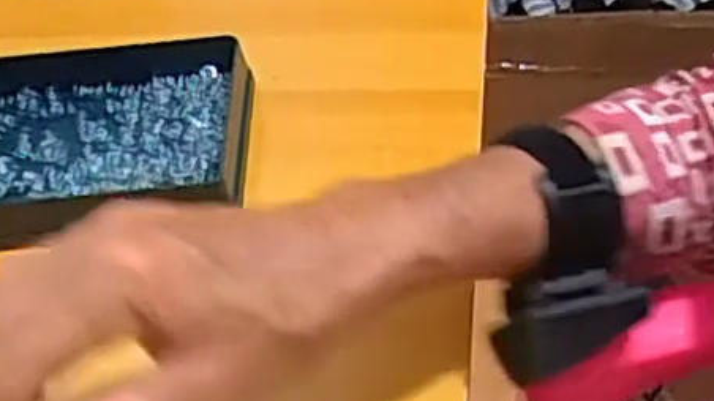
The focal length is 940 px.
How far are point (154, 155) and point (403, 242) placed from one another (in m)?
0.214

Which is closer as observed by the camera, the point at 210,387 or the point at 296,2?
the point at 210,387

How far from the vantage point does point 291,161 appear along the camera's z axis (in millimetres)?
506

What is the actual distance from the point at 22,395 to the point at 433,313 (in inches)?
7.05

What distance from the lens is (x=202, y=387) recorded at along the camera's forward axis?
0.981 ft

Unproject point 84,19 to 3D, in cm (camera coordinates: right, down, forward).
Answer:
(-16.6, -11.2, 59.7)

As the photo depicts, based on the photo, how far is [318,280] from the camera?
306 mm

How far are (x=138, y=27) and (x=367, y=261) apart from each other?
335mm

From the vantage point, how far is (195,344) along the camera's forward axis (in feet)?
0.967

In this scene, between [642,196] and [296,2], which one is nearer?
[642,196]

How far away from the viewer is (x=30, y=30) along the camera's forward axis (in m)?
0.598

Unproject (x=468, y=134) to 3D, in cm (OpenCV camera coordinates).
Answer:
(6.0, -3.5, 49.9)

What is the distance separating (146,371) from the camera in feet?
0.970

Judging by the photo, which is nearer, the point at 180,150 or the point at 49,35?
the point at 180,150

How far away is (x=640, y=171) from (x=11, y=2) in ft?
1.379

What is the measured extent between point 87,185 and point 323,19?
164mm

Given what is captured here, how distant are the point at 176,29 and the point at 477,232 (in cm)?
31.8

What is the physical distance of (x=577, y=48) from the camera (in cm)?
87.8

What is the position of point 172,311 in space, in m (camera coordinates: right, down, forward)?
(-0.054, 0.033, 0.289)

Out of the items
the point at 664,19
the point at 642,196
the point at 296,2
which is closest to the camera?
the point at 642,196

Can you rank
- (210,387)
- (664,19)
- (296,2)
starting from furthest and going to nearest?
(664,19) → (296,2) → (210,387)

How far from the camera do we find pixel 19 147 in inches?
20.44

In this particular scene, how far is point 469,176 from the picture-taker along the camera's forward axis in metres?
0.349
